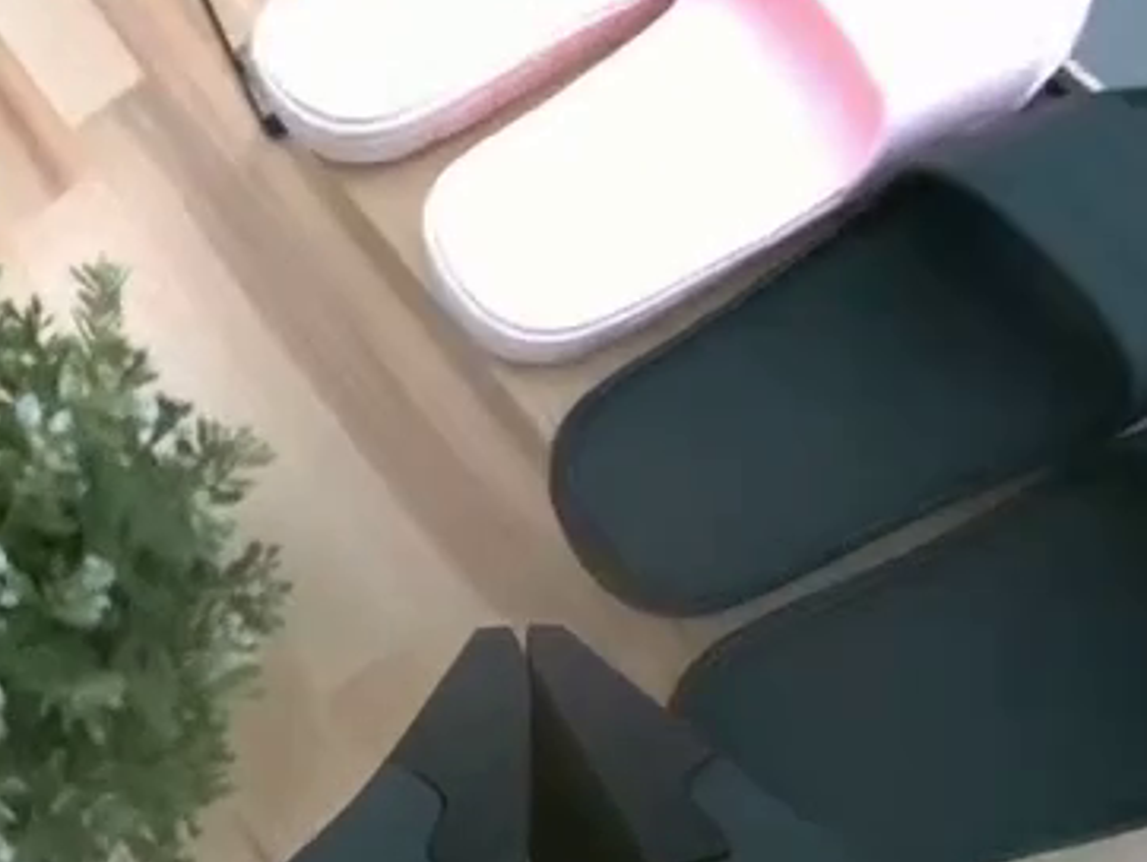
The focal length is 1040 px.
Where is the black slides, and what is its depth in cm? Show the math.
Position in the image: (980, 321)
Edge pixels: (890, 184), (1029, 469)
Span in the image = √((1029 - 890)² + (469 - 184)²) = 317 px
Actual span ≈ 9.2 cm
Distance = focal length · actual span / span in the image = 1040 · 9.2 / 317 = 30.2 cm
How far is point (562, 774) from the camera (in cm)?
8.3
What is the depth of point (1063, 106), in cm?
29.3
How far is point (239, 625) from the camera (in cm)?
24.7
